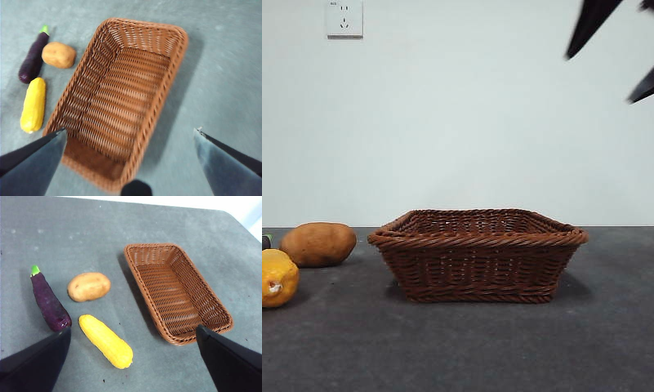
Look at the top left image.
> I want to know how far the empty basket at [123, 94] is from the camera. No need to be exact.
The camera is 15 in from the empty basket at [123, 94].
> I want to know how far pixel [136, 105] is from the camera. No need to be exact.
The camera is 14 in from pixel [136, 105].
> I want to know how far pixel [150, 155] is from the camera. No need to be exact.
The camera is 13 in from pixel [150, 155].
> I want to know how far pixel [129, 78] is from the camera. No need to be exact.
The camera is 15 in from pixel [129, 78].
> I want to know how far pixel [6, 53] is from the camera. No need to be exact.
The camera is 22 in from pixel [6, 53].
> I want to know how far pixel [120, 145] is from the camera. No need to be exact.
The camera is 13 in from pixel [120, 145].
